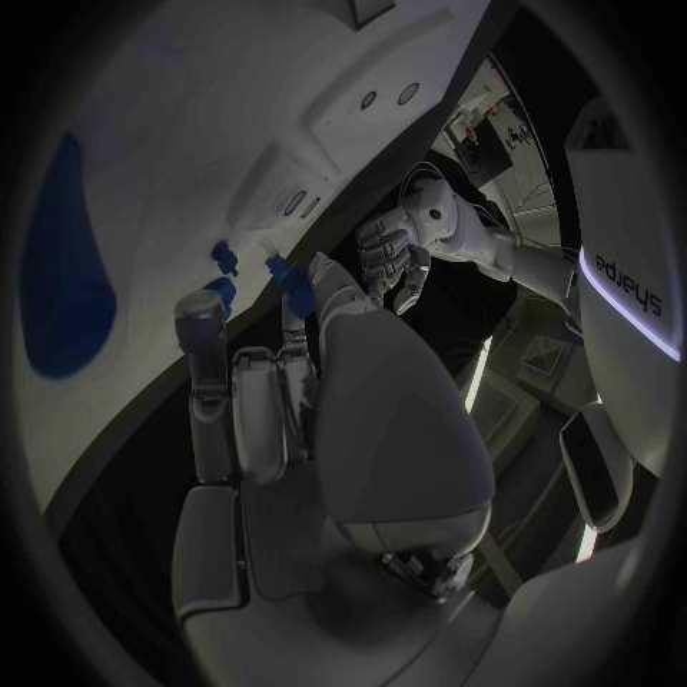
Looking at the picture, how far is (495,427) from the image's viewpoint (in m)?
1.937

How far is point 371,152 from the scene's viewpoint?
0.171m

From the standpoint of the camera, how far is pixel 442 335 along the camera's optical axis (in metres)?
1.157

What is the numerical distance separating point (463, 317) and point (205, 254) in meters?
1.424

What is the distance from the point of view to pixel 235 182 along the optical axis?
0.268 feet

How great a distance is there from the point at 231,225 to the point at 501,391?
10.413 ft

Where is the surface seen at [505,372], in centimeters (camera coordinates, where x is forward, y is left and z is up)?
(226.6, -253.7, -36.9)

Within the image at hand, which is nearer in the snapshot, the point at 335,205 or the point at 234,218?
the point at 234,218

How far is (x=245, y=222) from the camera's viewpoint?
10.8 centimetres

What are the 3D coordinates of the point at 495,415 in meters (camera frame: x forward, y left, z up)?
(2.013, -2.108, -0.787)

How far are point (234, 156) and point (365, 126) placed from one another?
104 millimetres

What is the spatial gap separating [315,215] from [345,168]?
0.302 feet

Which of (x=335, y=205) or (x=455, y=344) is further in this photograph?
(x=455, y=344)

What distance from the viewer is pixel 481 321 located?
3.947 feet

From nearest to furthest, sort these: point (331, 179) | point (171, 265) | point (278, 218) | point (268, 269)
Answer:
point (171, 265) → point (278, 218) → point (331, 179) → point (268, 269)

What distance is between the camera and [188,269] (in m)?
0.102

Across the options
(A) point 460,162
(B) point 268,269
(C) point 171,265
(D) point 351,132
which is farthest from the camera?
(A) point 460,162

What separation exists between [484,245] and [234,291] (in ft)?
1.686

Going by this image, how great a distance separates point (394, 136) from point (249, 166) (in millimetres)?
187

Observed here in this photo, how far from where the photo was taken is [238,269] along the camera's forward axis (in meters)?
0.176

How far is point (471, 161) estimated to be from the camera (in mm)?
1075

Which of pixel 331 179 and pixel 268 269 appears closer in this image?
pixel 331 179

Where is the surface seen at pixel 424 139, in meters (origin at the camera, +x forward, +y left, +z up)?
(0.273, -0.167, 0.316)
